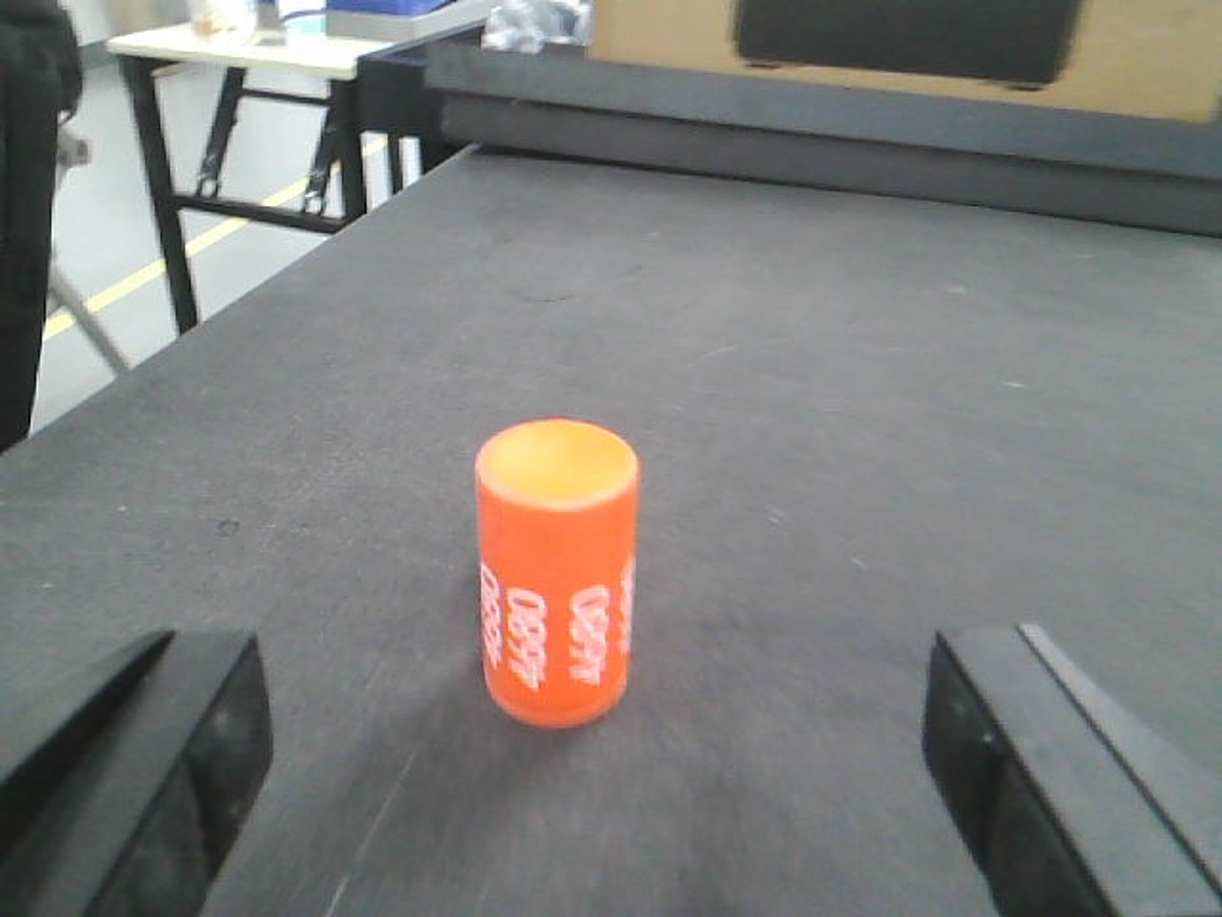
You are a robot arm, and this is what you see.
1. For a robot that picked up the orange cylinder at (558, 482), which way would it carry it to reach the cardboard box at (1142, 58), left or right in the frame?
right
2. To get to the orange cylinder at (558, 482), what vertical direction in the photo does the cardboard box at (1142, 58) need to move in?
down
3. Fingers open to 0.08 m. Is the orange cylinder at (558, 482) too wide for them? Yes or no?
No.
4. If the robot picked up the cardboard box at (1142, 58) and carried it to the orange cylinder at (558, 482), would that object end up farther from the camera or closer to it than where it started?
closer
